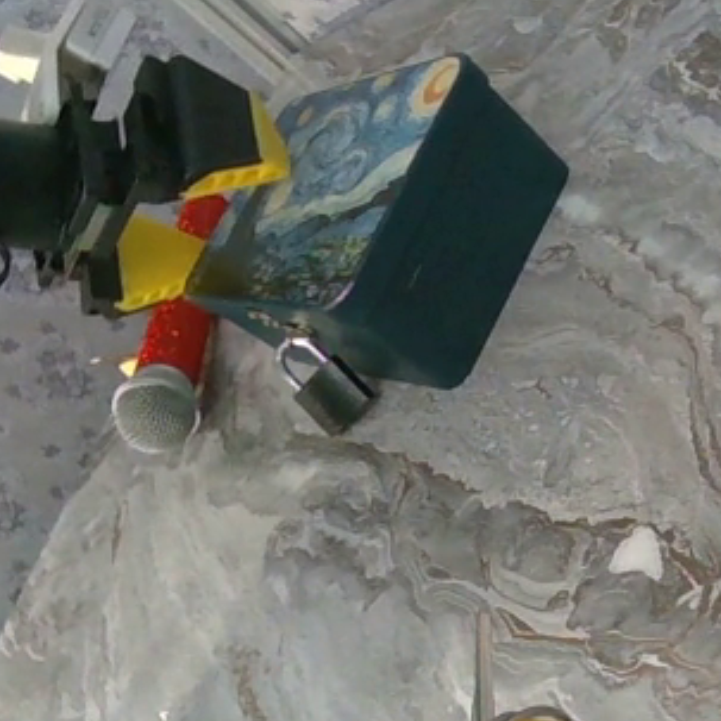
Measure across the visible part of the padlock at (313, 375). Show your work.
True size ≈ 5.1 cm
Edges: (281, 343), (357, 419)
Size in pixels = √((357 - 281)² + (419 - 343)²) = 107 px
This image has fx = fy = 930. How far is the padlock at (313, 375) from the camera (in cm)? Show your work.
Distance from the camera = focal length × true size / size in pixels = 930 × 5.1 / 107 = 44.3 cm
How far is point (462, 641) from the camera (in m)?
0.34
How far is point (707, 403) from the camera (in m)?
0.32
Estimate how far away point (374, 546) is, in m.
0.41
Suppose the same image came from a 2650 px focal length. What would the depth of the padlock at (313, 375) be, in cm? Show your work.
Distance from the camera = focal length × true size / size in pixels = 2650 × 5.1 / 107 = 126.3 cm
